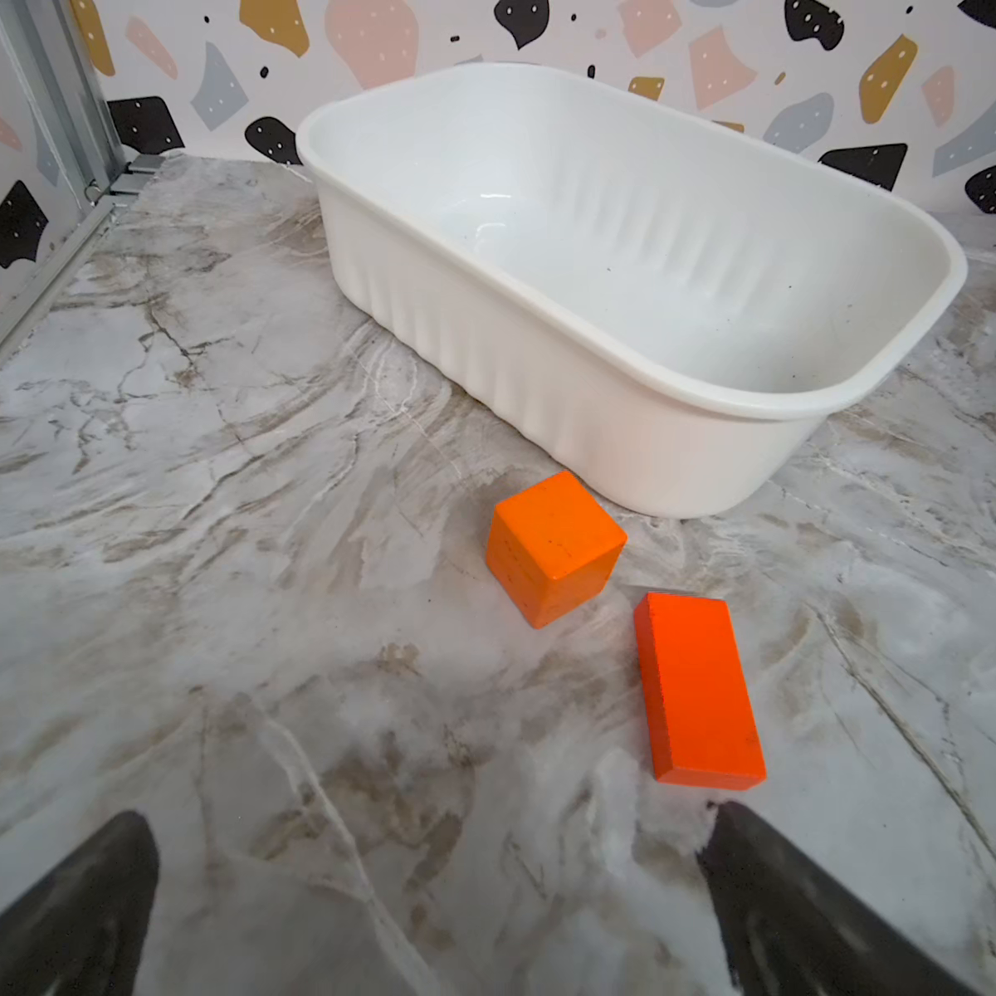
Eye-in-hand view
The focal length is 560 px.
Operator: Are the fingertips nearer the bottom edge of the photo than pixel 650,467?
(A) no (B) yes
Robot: B
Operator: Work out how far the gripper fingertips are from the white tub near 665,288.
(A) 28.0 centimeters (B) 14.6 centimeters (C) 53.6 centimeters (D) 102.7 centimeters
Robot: A
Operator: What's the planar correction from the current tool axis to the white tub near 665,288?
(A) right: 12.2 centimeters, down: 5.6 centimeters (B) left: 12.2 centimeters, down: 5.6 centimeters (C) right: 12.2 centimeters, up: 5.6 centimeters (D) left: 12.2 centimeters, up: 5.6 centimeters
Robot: C
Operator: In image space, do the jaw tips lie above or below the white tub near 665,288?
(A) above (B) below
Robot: B
